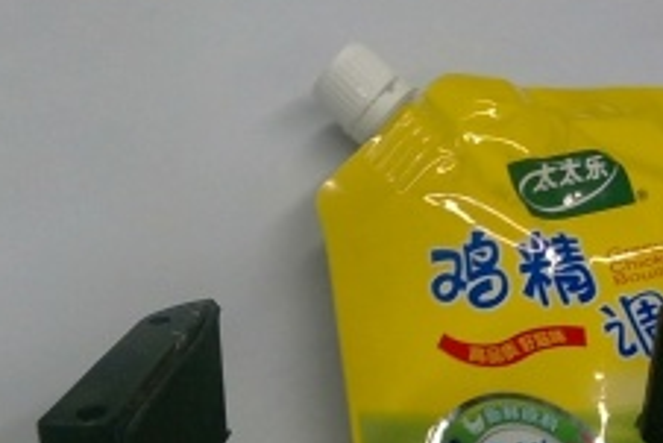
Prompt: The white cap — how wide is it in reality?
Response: 20 millimetres

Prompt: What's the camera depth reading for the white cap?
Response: 168 millimetres

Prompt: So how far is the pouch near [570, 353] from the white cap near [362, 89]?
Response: 87 millimetres

